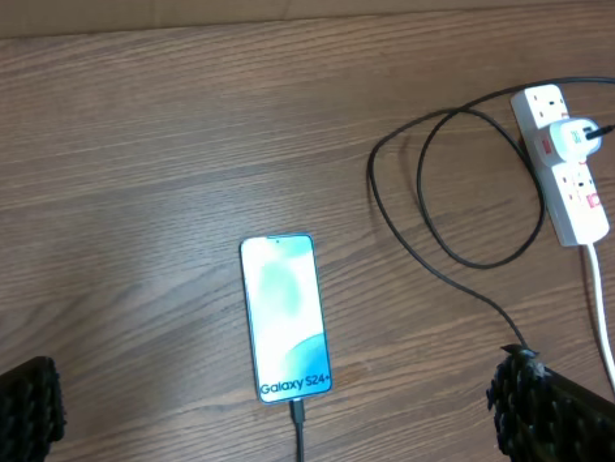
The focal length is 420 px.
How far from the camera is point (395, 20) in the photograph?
21.14 inches

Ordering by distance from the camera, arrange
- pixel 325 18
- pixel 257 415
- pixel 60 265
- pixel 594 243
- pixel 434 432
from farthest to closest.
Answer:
pixel 594 243 > pixel 325 18 > pixel 434 432 > pixel 257 415 > pixel 60 265

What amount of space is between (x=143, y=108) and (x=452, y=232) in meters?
0.37

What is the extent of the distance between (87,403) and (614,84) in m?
0.79

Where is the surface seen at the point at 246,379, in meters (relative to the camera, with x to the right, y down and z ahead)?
(-0.059, 0.142, 0.403)

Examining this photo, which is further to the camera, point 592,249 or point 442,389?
point 592,249

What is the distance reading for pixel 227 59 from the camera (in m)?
0.45

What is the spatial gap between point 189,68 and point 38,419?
0.42m

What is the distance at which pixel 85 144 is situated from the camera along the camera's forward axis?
385 millimetres

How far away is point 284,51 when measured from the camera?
476 millimetres

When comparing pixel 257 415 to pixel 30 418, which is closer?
pixel 30 418

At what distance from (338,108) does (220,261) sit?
0.22m

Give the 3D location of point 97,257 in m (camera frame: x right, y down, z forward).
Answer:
(-0.194, 0.025, 0.373)

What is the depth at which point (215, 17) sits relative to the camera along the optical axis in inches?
17.44

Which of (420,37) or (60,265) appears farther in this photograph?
(420,37)

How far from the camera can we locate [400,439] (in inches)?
17.65

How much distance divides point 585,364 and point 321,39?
50.5cm

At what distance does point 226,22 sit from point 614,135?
0.56m

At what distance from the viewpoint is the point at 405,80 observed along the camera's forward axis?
1.728 feet

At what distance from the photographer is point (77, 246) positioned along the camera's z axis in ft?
1.21

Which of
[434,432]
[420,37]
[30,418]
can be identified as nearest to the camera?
[30,418]

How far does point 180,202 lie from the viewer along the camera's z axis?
40.8 cm

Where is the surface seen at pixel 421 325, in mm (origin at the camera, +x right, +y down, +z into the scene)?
(123, 104, 478)
